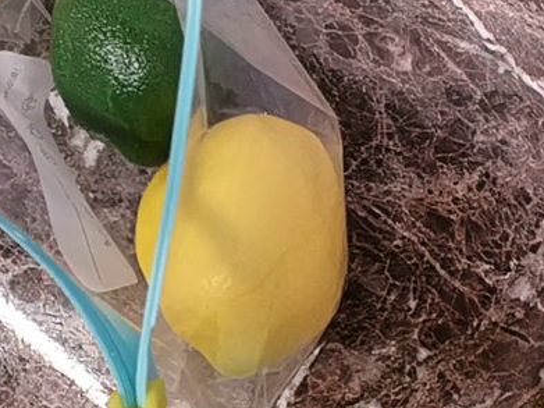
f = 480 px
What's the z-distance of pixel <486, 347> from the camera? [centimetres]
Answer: about 18 cm
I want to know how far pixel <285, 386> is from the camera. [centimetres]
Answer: about 18 cm
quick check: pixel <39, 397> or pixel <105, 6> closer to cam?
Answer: pixel <105, 6>
